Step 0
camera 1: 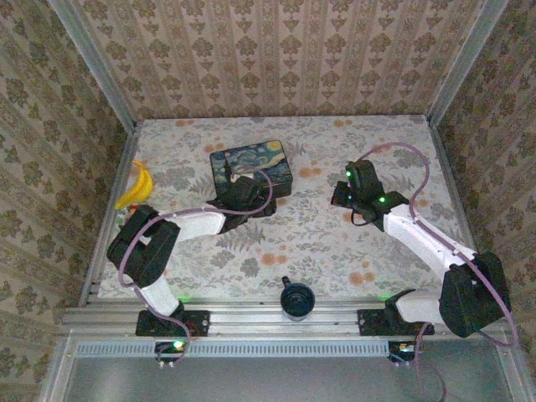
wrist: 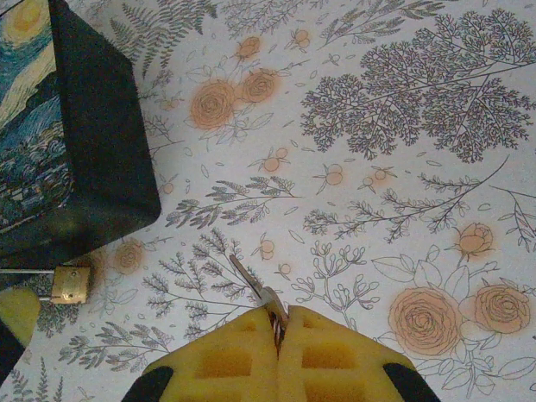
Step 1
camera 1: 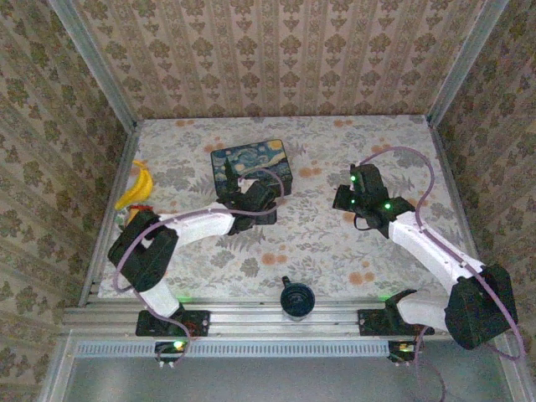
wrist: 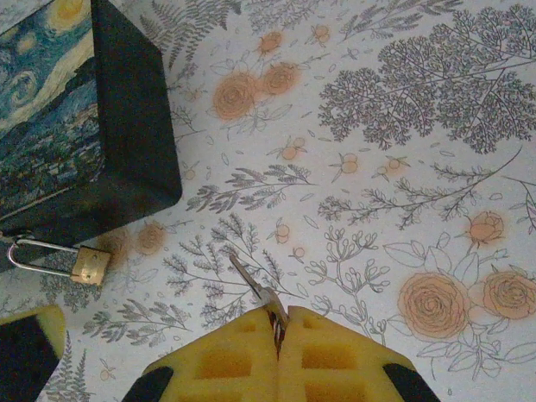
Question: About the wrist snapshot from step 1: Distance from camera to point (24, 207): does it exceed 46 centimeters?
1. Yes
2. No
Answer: 2

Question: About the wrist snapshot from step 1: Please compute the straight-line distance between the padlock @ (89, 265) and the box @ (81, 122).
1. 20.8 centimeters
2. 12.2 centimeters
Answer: 2

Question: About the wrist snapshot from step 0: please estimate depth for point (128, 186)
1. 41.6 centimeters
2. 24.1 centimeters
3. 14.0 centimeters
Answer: 2

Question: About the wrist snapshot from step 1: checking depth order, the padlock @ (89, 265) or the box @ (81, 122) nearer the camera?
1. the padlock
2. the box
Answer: 2

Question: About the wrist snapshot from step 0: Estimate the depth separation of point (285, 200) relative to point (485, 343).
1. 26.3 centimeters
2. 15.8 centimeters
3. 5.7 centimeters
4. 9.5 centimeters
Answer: 3

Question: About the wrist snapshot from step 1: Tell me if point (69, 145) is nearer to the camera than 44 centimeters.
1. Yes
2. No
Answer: 1

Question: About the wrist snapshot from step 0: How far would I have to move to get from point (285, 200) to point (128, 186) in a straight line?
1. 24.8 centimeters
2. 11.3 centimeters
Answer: 2

